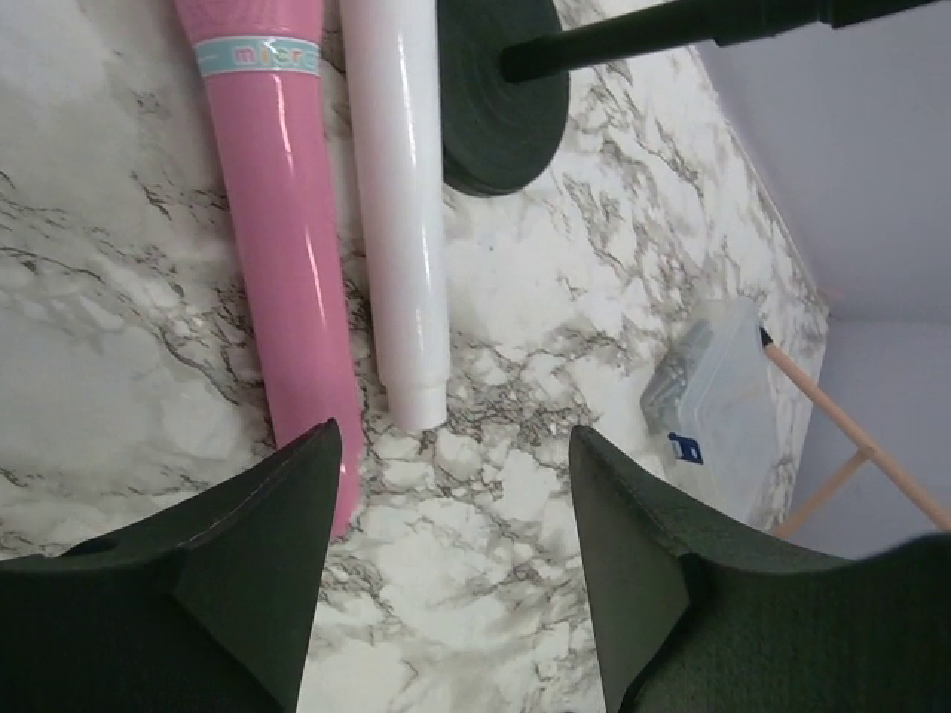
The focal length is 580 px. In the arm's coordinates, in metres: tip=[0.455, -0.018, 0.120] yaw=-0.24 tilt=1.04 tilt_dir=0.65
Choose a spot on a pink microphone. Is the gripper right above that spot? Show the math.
Pink microphone: pixel (256, 45)
Spot straight below the gripper: (296, 397)
Error right in the image ≈ -0.016 m
Error up in the image ≈ 0.106 m
Image right, in the arm's axes = (cos(yaw), sin(yaw)) = (cos(-0.24), sin(-0.24)) = (0.971, -0.238)
Image up, in the arm's axes = (-sin(yaw), cos(yaw)) = (0.238, 0.971)
Move = error right × image right + error up × image up = -0.016 × (0.971, -0.238) + 0.106 × (0.238, 0.971) = (0.010, 0.107) m
Target = tip + move = (0.455, -0.018) + (0.010, 0.107) = (0.465, 0.089) m
Distance to move = √(0.010² + 0.107²) = 0.107 m
Lined up (within 0.02 m)? 0.107 ≥ 0.02, so no
